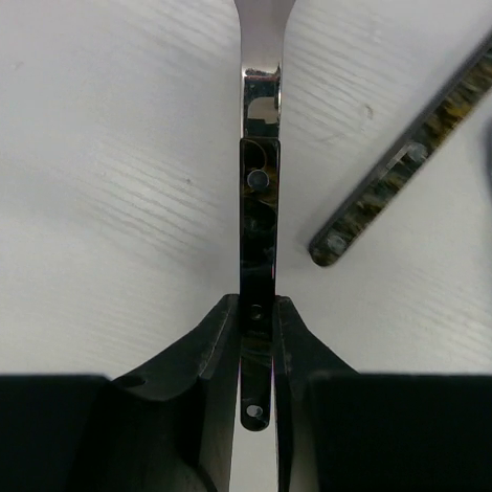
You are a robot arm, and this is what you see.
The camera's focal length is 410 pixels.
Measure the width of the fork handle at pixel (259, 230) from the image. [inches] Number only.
0.4
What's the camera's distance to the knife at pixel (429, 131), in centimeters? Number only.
15.0
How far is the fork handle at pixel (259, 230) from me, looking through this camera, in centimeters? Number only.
12.9
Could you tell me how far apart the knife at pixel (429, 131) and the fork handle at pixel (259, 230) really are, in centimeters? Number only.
7.6
